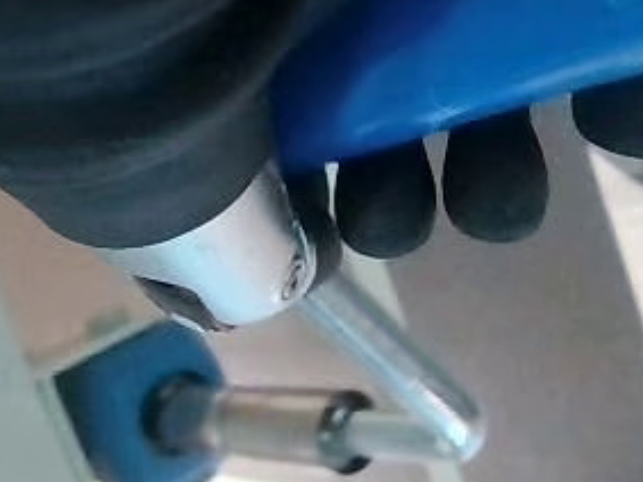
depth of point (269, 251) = 10cm
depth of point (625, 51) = 7cm
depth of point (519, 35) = 8cm
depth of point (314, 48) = 10cm
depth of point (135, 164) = 7cm
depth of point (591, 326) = 57cm
